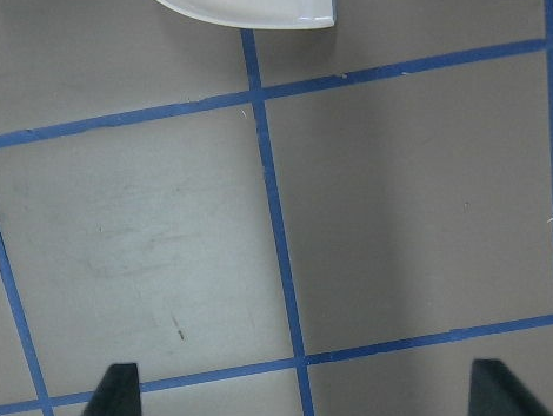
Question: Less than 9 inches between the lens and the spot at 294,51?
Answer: Nope.

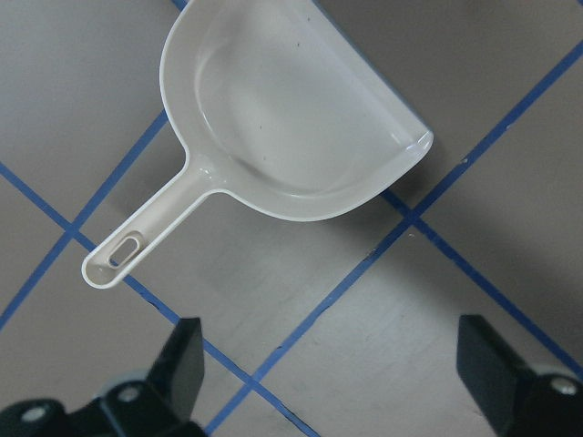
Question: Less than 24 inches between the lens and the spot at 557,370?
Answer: Yep.

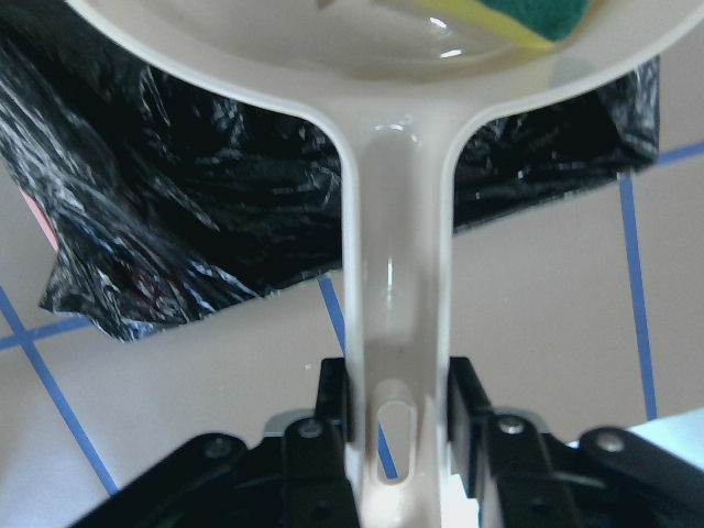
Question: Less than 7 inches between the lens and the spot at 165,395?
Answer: Nope.

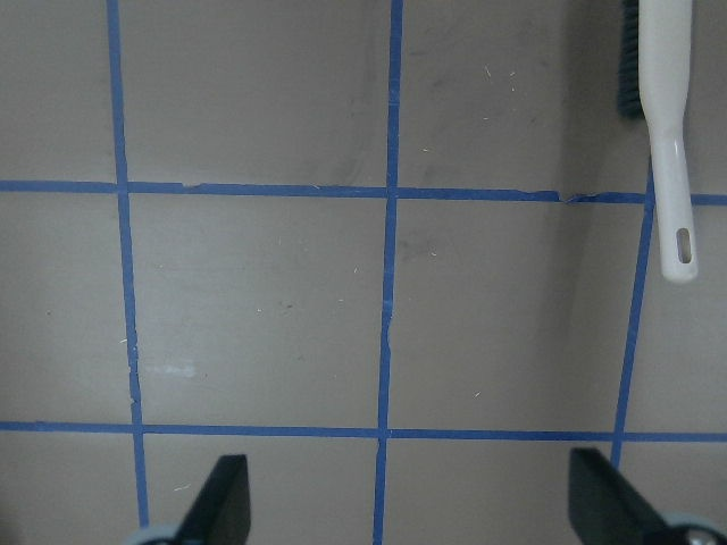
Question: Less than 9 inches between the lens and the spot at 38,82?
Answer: Nope.

